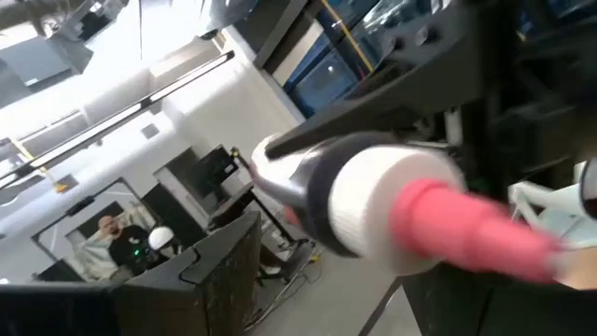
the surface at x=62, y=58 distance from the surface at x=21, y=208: 204 cm
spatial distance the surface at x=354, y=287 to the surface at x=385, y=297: 34 cm
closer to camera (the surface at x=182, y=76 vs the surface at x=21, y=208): the surface at x=21, y=208
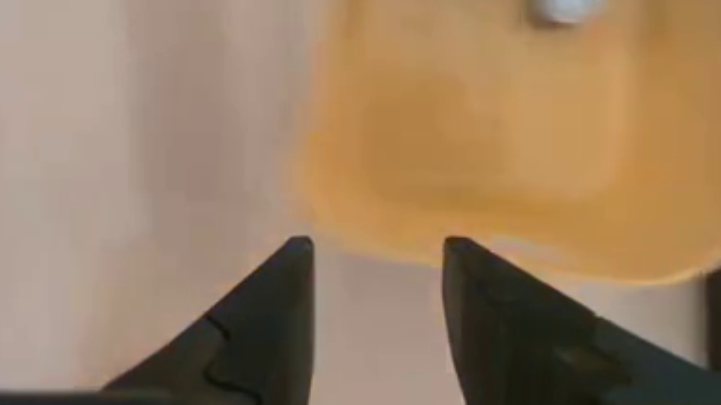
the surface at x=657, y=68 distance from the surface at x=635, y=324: 11 cm
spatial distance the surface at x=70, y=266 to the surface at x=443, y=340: 18 cm
